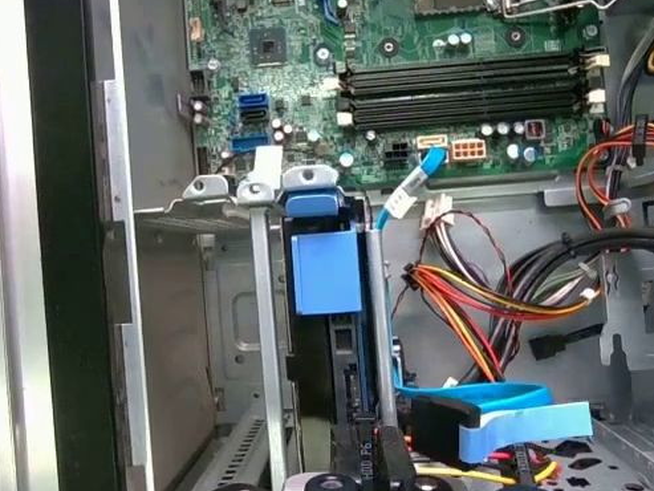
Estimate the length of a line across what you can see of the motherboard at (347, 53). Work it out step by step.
Real size ≈ 23.7 cm
Endpoints: (189, 53), (594, 53)
Size in pixels = 594 - 189 = 405 px
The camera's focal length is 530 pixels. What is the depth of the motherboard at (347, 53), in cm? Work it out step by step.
Depth = focal length * real size / size in pixels = 530 * 23.7 / 405 = 31.0 cm
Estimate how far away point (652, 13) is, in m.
0.316
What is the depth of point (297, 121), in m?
0.314
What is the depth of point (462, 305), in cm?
28.3
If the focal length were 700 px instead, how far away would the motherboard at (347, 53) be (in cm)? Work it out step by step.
Depth = focal length * real size / size in pixels = 700 * 23.7 / 405 = 41.0 cm
